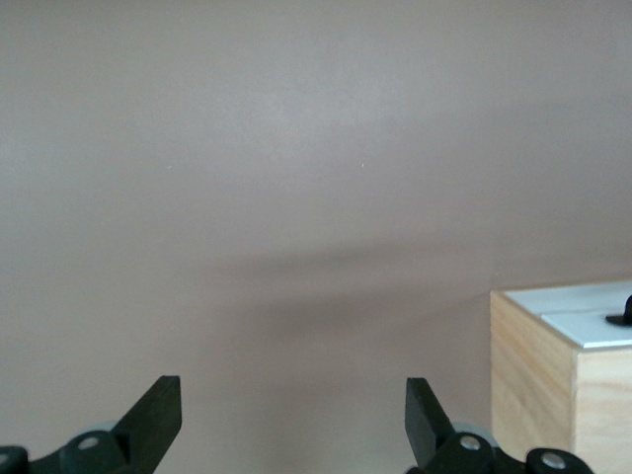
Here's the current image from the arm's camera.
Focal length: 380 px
For this image, determine the depth of the point at column 257, row 62. Tell me briefly.
51.4 cm or so.

Can you measure the point at column 521, row 296 to the point at column 438, row 349? Tell me briefly.
About 14.4 cm apart.

I'd like to know the distance between the point at column 172, row 227 and the point at column 257, row 62. Tell me briefly.
26.1 cm or so.

Let me check the distance from the point at column 287, row 412 to the point at column 214, row 22. Tell me briefly.
roughly 58.3 cm

Is it the point at column 287, row 412 or the point at column 214, row 22 that's farther from the camera? Tell me briefly.
Looks like the point at column 287, row 412.

What's the distance to the point at column 438, row 349 from the camera position? Tell me briefly.
Approximately 59.0 cm.

How far is the point at column 236, row 312 from where the picture was taken? Answer in a sentence.
The camera is 58.2 cm from the point at column 236, row 312.

What's the distance from my viewpoint to the point at column 172, row 227? Answer in a sentence.
It's roughly 55.9 cm from the lens.

